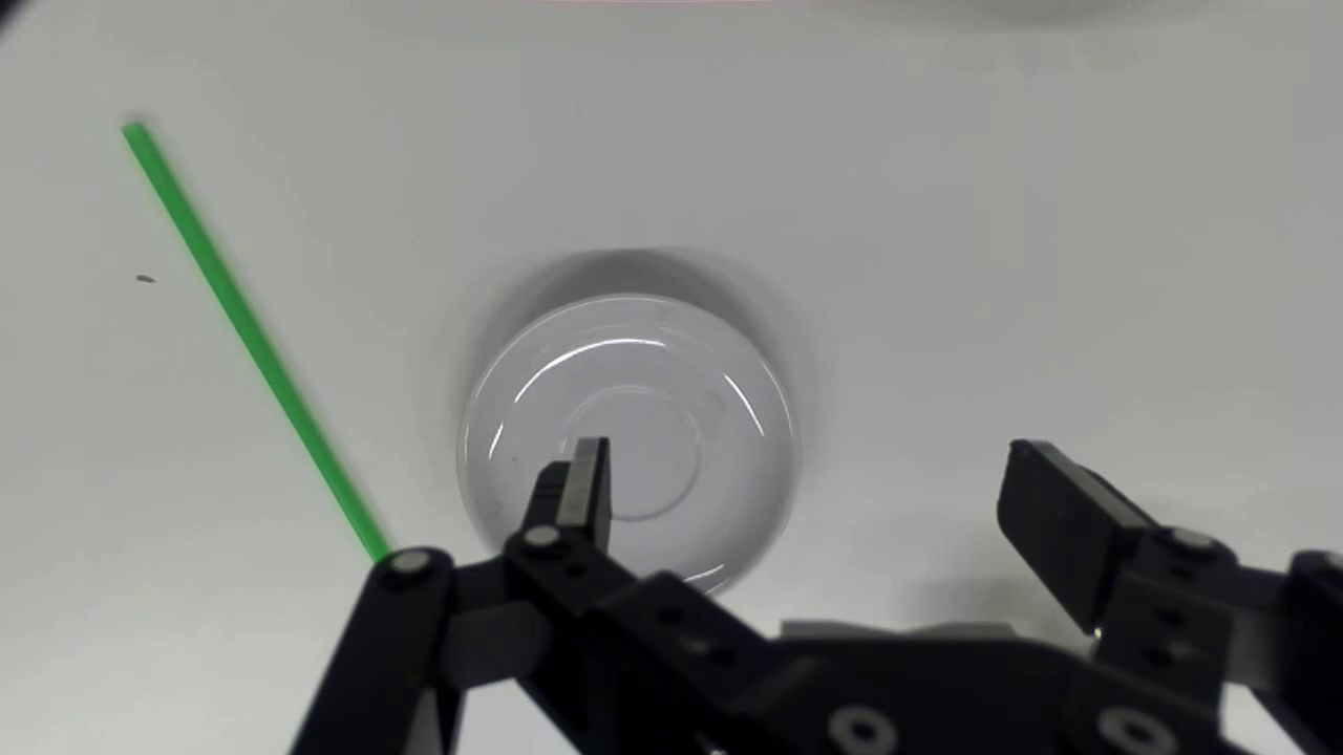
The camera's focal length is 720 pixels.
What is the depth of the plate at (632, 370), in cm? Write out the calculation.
Physical size ≈ 14.6 cm
Edge pixels: (468, 402), (796, 465)
Apparent size = √((796 − 468)² + (465 − 402)²) = 334 px
Depth = focal length × physical size / apparent size = 720 × 14.6 / 334 = 31.5 cm
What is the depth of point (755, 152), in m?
0.29
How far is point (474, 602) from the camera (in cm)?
10.6
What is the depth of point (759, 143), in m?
0.29
